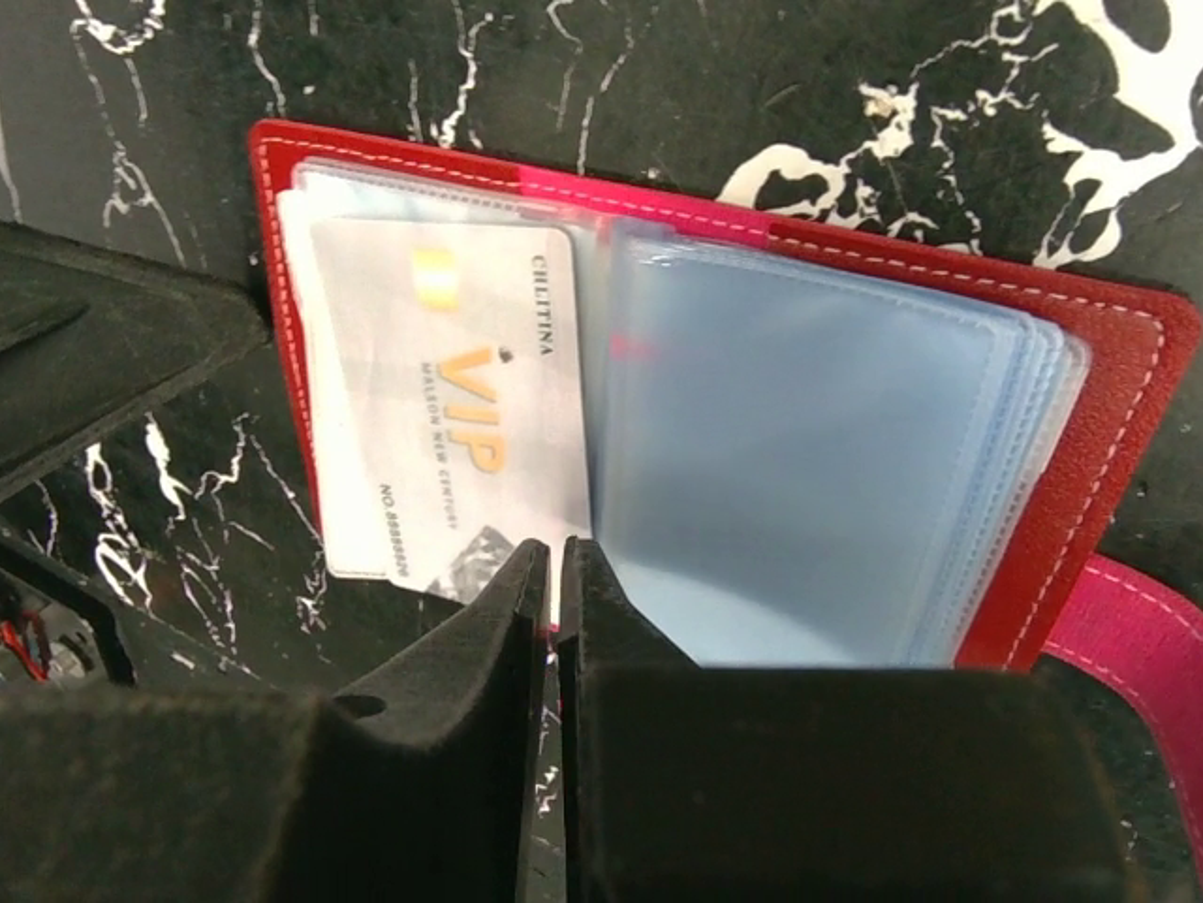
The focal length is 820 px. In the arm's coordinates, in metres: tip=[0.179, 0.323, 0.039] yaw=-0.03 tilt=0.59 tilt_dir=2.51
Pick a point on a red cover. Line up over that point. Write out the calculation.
Red cover: pixel (1140, 324)
Where the gripper would land: (589, 515)
Error right in the picture ≈ 0.079 m
Error up in the picture ≈ 0.052 m
Picture right, in the arm's axes = (cos(yaw), sin(yaw)) = (cos(-0.03), sin(-0.03)) = (1.000, -0.030)
Picture up, in the arm's axes = (-sin(yaw), cos(yaw)) = (0.030, 1.000)
Move = error right × picture right + error up × picture up = 0.079 × (1.000, -0.030) + 0.052 × (0.030, 1.000) = (0.081, 0.050) m
Target = tip + move = (0.179, 0.323) + (0.081, 0.050) = (0.260, 0.373) m
Length of the move = √(0.081² + 0.050²) = 0.095 m
Lined up before the move (within 0.02 m)? 0.095 ≥ 0.02, so no
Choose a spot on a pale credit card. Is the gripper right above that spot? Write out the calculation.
Pale credit card: pixel (452, 292)
Where the gripper would land: (589, 515)
Error right in the picture ≈ -0.027 m
Error up in the picture ≈ 0.041 m
Picture right, in the arm's axes = (cos(yaw), sin(yaw)) = (cos(-0.03), sin(-0.03)) = (1.000, -0.030)
Picture up, in the arm's axes = (-sin(yaw), cos(yaw)) = (0.030, 1.000)
Move = error right × picture right + error up × picture up = -0.027 × (1.000, -0.030) + 0.041 × (0.030, 1.000) = (-0.026, 0.042) m
Target = tip + move = (0.179, 0.323) + (-0.026, 0.042) = (0.153, 0.365) m
Length of the move = √((-0.026)² + 0.042²) = 0.049 m
Lined up (within 0.02 m)? 0.049 ≥ 0.02, so no
